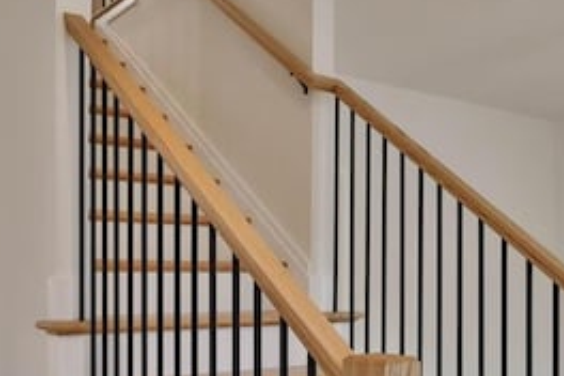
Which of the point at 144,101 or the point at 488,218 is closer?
the point at 144,101

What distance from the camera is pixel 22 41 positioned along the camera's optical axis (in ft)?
7.91

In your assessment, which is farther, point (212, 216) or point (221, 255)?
point (221, 255)

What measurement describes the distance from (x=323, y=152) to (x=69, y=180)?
111cm

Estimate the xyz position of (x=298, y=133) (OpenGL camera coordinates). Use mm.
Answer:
(45, 213, -2961)

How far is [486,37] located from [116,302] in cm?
263

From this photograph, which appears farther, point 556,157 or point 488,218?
point 556,157

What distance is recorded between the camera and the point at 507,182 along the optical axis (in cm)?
535

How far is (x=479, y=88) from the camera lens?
188 inches

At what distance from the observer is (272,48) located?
118 inches

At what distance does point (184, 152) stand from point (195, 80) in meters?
1.98

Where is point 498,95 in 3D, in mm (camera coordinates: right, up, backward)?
(1326, 565, -4956)

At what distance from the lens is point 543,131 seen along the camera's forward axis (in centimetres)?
568

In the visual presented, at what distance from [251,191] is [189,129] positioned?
572 mm

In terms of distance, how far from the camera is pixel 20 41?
243cm

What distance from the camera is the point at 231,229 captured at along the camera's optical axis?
1447 millimetres

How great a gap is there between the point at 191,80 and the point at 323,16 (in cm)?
92

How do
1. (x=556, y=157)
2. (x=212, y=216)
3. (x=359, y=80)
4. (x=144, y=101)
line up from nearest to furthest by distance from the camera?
(x=212, y=216) → (x=144, y=101) → (x=359, y=80) → (x=556, y=157)

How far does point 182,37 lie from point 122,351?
2063 millimetres

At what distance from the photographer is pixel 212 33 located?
3.53m

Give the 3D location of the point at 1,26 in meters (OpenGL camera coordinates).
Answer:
(-1.07, 0.62, -2.59)

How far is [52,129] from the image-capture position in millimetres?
2181

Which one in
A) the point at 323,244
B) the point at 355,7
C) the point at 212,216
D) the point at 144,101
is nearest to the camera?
the point at 212,216
